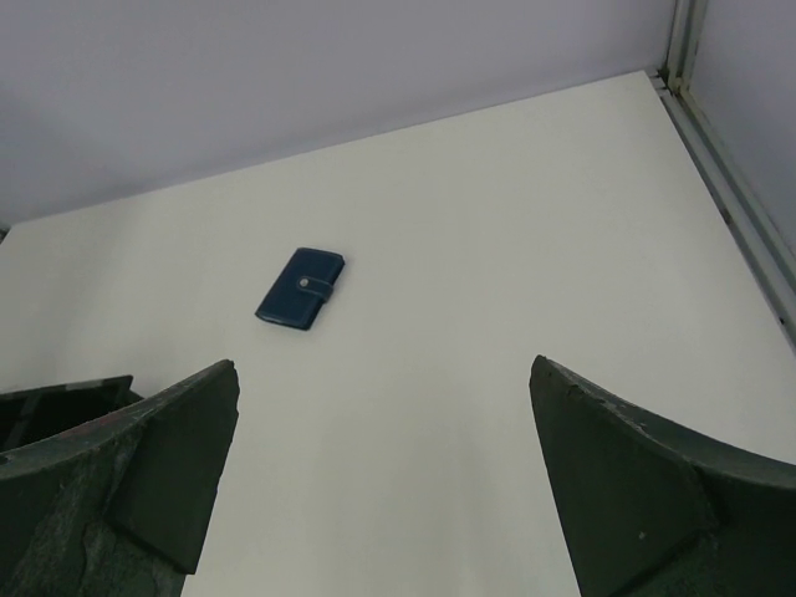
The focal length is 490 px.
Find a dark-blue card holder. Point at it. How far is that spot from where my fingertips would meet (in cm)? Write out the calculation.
Where the fingertips would meet: pixel (385, 368), depth ≈ 14.9 cm
Dark-blue card holder: pixel (294, 301), depth ≈ 56.8 cm
Ahead = object depth - fingertip depth = 56.8 - 14.9 = 41.9 cm
Right of the fingertips ≈ -11.7 cm
Down from the fingertips ≈ -2.1 cm
Straight-line distance = √(ahead² + right² + down²) = √(41.9² + (-11.7)² + (-2.1)²) = 43.6 cm
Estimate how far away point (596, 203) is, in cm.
55.0
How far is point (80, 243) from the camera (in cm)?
80.5
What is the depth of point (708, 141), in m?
0.577
